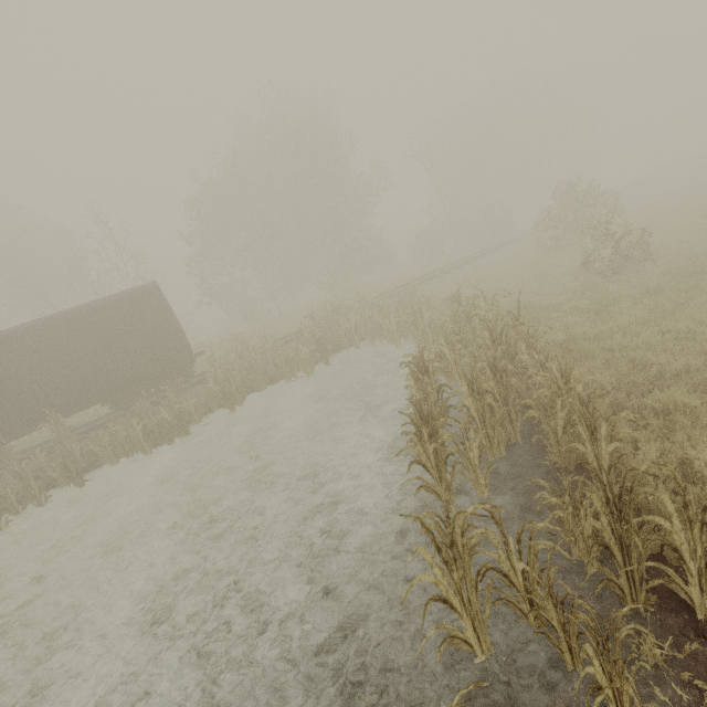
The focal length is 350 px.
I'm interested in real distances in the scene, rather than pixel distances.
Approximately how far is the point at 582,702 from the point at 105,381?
1662 cm

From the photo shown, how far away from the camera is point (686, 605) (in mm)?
3523

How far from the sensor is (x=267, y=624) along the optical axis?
16.5 ft

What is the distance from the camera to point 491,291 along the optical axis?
15922 mm

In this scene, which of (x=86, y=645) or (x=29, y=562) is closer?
(x=86, y=645)

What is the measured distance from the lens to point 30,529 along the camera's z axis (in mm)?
10750

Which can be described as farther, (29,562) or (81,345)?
(81,345)

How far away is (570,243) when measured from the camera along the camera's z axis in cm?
1798

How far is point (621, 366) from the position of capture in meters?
6.42

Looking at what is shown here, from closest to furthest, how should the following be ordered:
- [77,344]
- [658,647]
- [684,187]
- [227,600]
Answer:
[658,647], [227,600], [77,344], [684,187]

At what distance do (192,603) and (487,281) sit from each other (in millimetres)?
16694

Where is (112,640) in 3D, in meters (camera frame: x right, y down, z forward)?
(-3.96, 4.70, 5.79)

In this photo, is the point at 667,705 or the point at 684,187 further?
the point at 684,187

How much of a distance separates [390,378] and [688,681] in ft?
29.7

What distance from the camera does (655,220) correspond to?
17141 mm

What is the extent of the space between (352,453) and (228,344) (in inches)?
613

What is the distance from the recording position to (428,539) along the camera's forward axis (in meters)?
5.36

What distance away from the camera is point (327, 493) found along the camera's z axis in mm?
7293

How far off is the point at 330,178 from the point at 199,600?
83.6 ft

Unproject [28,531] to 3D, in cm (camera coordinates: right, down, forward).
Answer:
(-981, 538, 1066)

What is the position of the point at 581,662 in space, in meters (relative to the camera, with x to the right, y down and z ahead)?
(2.11, 2.86, 3.27)

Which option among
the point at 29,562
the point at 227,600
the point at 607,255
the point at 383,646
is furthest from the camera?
the point at 607,255
